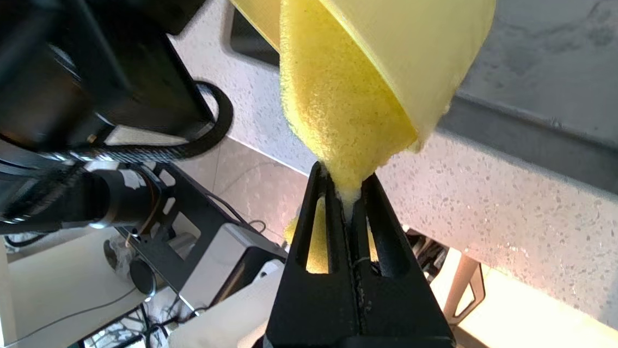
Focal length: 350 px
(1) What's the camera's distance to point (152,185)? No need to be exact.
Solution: Depth: 54 centimeters.
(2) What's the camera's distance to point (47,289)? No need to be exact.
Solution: Depth: 160 centimeters.
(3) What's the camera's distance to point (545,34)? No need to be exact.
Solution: Depth: 45 centimeters.
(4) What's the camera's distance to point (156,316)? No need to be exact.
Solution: Depth: 226 centimeters.
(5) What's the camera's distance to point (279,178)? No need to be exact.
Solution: Depth: 155 centimeters.
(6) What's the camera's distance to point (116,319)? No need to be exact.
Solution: Depth: 167 centimeters.
